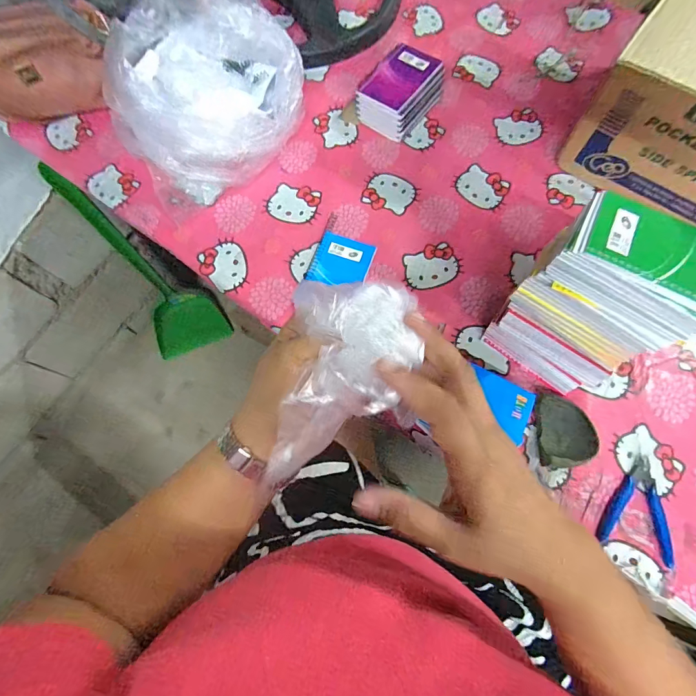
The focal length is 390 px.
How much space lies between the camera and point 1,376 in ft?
3.146

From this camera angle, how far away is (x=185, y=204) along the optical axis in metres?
0.622

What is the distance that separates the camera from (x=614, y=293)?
0.360m

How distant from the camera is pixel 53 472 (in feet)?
3.978

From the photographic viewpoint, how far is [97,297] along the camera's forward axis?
3.610ft

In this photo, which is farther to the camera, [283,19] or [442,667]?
[283,19]

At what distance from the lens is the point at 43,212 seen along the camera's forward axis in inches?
34.03

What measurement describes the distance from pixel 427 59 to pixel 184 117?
1.316 ft

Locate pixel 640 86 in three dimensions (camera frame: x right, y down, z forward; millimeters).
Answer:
(372, -334, 501)

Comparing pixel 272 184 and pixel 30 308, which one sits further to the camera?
pixel 30 308

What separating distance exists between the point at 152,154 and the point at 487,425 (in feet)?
2.054

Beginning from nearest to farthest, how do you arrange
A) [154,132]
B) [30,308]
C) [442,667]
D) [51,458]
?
[442,667], [154,132], [30,308], [51,458]

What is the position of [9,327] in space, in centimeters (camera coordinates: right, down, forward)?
(-79.0, -4.9, 91.8)

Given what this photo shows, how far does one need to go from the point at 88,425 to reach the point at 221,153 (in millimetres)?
1052

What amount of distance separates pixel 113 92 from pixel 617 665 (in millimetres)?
802

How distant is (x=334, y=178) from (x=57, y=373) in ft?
3.190

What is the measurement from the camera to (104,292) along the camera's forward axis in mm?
1111

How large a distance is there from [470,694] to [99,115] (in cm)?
89.8

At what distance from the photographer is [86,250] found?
3.303 ft

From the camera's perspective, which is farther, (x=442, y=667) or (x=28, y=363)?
(x=28, y=363)

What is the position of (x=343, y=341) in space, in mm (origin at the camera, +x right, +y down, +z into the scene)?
(-3, -4, 248)

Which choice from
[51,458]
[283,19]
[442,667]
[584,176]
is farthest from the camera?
[51,458]

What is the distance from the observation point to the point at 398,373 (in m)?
0.208
